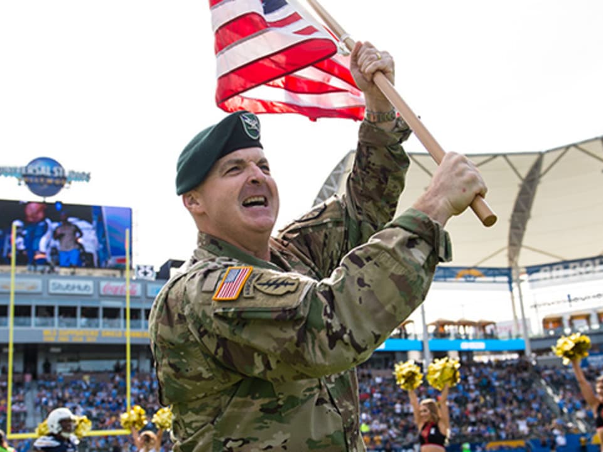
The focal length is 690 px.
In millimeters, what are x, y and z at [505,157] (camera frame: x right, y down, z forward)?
(8761, -2932, 29811)

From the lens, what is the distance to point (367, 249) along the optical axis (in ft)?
4.80

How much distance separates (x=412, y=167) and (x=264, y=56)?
2711 centimetres

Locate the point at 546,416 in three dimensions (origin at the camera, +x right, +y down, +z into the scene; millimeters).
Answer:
(11959, 9296, 33847)

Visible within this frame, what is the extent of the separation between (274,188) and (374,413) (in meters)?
32.3

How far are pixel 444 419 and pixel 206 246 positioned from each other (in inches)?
407

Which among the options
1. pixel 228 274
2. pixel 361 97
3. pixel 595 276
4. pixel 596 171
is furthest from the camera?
pixel 595 276

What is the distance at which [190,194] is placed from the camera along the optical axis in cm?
200

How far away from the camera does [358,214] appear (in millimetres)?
2316

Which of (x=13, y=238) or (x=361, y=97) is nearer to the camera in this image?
(x=361, y=97)

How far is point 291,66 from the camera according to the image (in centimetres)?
291

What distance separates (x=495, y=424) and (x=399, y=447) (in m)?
7.18

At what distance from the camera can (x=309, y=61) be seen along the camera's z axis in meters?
2.90

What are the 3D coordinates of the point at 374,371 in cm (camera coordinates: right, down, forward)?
(427, 860, 4070)

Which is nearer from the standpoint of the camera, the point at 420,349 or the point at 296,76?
the point at 296,76

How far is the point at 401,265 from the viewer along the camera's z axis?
1423 millimetres

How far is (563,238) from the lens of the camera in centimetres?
3512

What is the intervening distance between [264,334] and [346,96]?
2.11 m

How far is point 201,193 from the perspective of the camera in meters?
1.96

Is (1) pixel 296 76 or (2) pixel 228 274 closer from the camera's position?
(2) pixel 228 274

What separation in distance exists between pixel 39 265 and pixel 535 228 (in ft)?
93.6

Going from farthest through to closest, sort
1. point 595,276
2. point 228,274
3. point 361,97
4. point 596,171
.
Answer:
point 595,276, point 596,171, point 361,97, point 228,274

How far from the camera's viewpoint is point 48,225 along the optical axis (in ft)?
138
